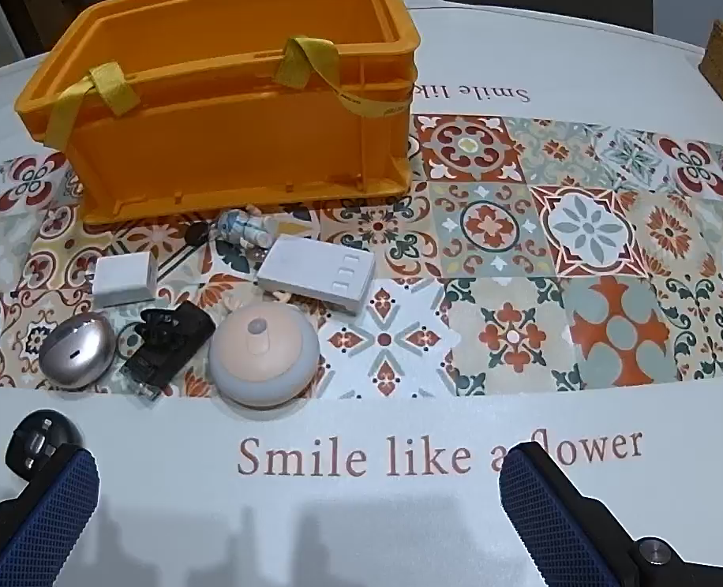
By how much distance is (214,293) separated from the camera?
35.5 cm

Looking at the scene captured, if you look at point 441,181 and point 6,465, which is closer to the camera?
point 6,465

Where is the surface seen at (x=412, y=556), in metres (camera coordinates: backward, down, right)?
(-0.258, 0.155, 0.034)

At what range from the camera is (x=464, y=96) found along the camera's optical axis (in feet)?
1.618

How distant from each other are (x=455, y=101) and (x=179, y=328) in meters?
0.371

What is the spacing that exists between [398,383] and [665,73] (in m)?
0.629

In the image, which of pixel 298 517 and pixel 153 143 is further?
pixel 153 143

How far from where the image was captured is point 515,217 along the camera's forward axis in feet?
1.304

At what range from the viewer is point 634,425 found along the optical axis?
29.8 centimetres

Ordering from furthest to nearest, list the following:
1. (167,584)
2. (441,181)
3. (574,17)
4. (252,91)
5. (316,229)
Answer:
(574,17)
(441,181)
(316,229)
(252,91)
(167,584)

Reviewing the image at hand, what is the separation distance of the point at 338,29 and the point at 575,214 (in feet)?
0.929

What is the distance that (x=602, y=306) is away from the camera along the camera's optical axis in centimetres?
34.9

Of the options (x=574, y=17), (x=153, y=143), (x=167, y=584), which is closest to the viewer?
(x=167, y=584)

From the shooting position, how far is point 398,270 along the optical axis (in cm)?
36.7

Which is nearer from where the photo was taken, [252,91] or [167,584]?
[167,584]

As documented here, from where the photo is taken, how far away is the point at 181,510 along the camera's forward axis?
0.269 m

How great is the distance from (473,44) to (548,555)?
61.6cm

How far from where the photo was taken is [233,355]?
0.958ft

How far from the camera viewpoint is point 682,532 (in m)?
0.255

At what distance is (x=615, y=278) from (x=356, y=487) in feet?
0.862

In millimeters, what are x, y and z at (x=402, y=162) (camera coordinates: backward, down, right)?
(-398, -110, 36)

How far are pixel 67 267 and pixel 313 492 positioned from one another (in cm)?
28.8

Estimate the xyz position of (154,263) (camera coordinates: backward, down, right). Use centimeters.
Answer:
(-36.1, -2.4, -16.3)
